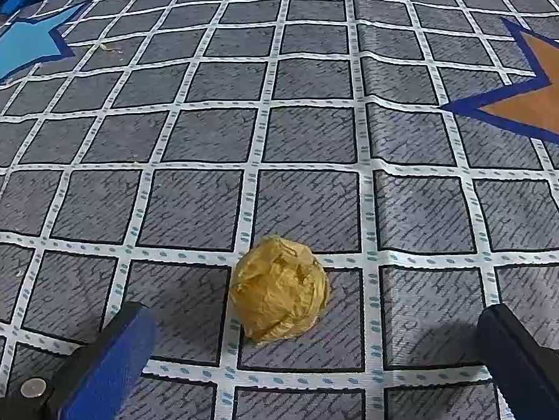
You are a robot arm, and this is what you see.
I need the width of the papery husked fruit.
26 millimeters.
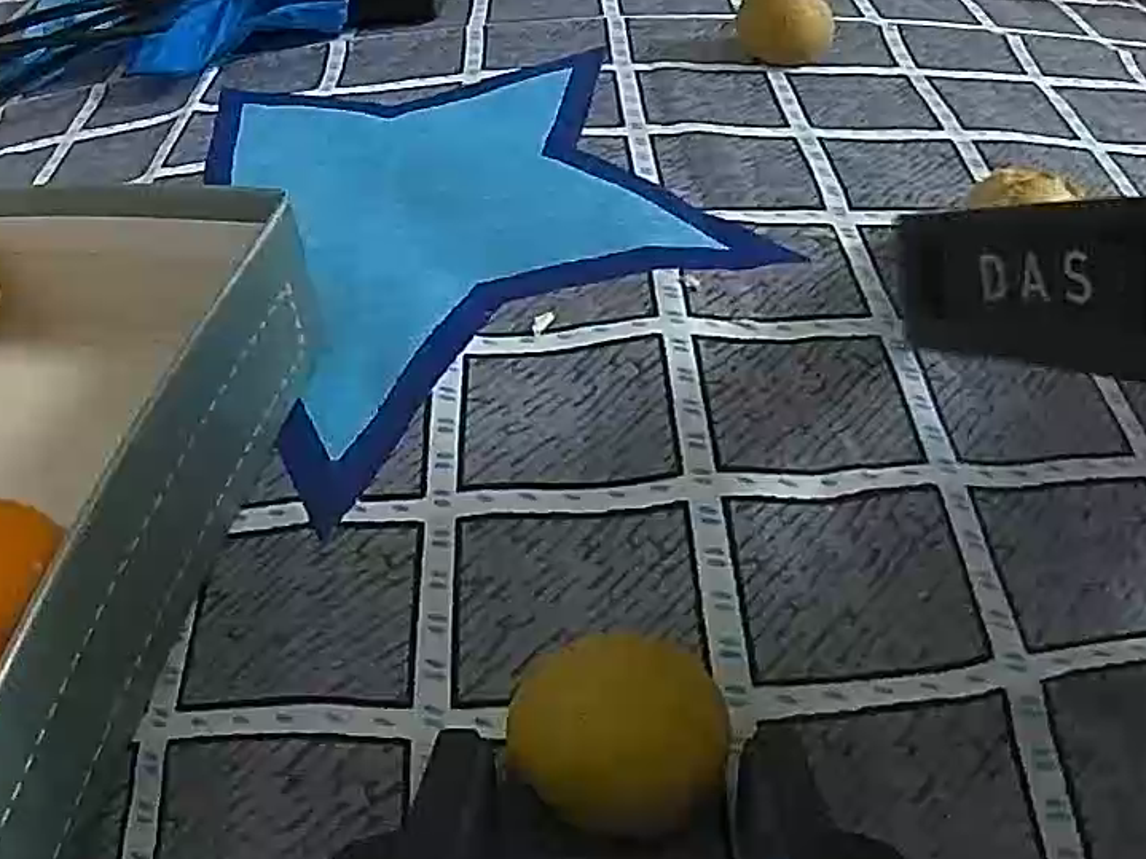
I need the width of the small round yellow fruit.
27 millimeters.
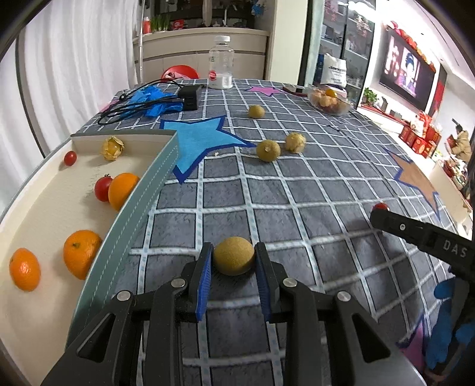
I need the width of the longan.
25 millimeters.
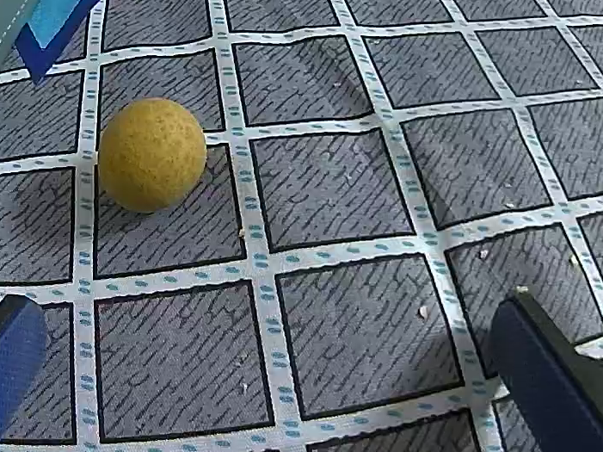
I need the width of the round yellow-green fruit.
25 millimeters.
